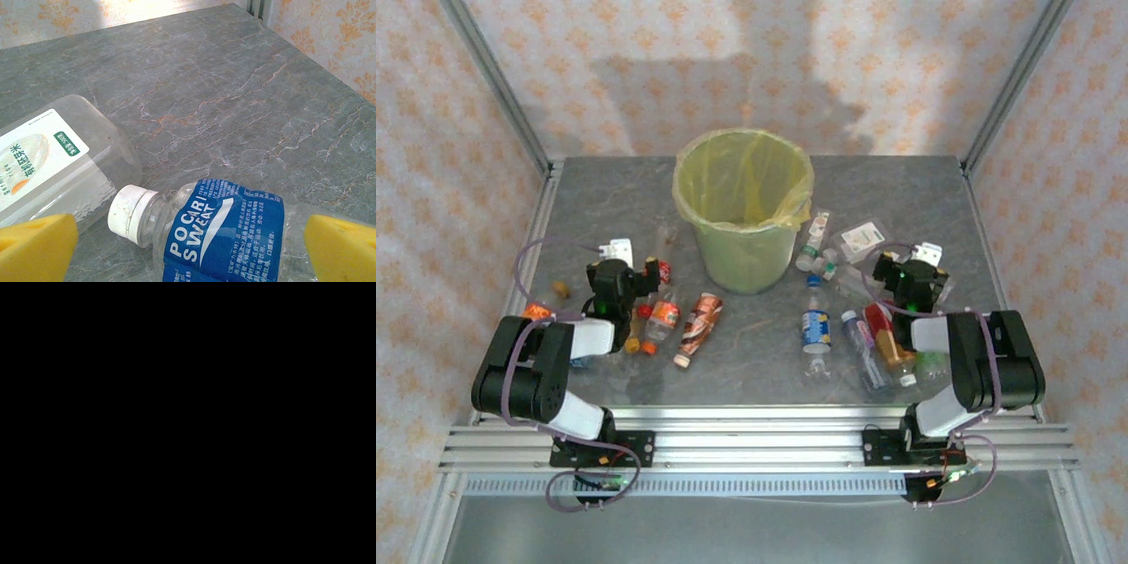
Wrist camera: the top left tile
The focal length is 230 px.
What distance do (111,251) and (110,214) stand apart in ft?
0.140

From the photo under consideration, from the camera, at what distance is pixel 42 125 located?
0.162 metres

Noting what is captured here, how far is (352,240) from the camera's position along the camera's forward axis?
7.0 centimetres

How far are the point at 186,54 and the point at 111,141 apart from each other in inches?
8.33

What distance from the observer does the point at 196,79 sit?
0.278m

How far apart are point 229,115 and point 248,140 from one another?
0.124ft

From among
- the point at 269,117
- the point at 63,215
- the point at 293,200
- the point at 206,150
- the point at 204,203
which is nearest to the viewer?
the point at 63,215

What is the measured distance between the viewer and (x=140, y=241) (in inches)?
5.00

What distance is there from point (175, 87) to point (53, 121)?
0.141 metres

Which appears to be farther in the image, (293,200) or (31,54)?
(31,54)

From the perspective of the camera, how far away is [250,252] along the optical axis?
0.095 m

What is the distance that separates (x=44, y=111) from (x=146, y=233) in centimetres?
12.2

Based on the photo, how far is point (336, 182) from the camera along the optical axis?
0.178 meters

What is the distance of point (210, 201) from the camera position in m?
0.110

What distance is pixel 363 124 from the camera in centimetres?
21.5

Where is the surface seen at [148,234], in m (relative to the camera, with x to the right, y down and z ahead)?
(-0.023, 0.053, 0.127)

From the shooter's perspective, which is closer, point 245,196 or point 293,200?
point 245,196

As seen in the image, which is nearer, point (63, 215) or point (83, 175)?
point (63, 215)

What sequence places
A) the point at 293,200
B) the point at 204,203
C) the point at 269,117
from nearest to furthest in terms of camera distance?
the point at 204,203 < the point at 293,200 < the point at 269,117

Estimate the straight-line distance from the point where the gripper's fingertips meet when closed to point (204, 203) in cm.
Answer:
1.8

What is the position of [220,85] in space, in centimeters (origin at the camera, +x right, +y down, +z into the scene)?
(3.5, -6.3, 26.8)

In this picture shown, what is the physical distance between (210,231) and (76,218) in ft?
0.308

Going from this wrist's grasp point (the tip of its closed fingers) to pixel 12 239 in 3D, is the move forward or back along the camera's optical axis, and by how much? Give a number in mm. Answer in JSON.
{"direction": "back", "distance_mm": 24}

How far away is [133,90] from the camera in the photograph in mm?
272

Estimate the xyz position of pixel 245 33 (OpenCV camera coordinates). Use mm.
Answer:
(84, -161, 349)

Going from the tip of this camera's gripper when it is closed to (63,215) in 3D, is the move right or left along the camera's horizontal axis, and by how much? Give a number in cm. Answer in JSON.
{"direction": "left", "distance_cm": 4.8}

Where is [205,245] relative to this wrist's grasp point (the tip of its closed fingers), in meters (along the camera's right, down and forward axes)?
(0.006, 0.011, 0.006)
